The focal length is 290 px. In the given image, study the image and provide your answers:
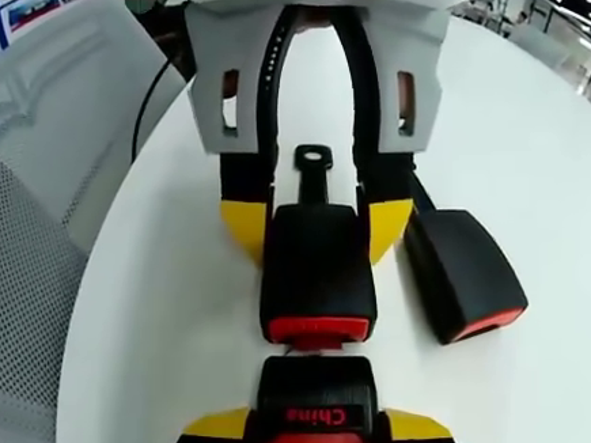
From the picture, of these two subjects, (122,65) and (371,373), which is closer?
(371,373)

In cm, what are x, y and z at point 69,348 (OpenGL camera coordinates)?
(-15.4, -7.6, -13.6)

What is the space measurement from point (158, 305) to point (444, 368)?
17.1 centimetres

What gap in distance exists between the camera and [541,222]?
192mm

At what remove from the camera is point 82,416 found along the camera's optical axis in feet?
0.357

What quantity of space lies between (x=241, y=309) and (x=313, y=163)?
0.389 ft

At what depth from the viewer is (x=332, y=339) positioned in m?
0.123

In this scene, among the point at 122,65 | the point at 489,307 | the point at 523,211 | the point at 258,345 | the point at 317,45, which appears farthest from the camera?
the point at 317,45

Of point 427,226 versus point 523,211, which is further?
point 523,211

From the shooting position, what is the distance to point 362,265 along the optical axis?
13.4 centimetres

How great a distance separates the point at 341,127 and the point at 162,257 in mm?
191

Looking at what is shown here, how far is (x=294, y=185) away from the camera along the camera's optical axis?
212 millimetres

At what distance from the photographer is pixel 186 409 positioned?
118 millimetres

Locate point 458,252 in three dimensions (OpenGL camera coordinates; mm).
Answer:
(87, -13, -137)

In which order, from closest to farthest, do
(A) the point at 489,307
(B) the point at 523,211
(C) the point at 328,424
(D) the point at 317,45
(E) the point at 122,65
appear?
(C) the point at 328,424
(A) the point at 489,307
(B) the point at 523,211
(E) the point at 122,65
(D) the point at 317,45

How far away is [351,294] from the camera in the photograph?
12.3cm

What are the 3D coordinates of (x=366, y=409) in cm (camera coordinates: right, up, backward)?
(2.8, -7.3, -9.4)

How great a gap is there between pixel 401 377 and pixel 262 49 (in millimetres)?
162

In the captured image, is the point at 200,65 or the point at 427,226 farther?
the point at 427,226

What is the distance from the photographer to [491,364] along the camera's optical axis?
0.124 meters

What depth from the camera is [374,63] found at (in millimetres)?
100

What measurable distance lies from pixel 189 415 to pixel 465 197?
9.60 inches

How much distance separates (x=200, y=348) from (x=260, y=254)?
6.1 centimetres
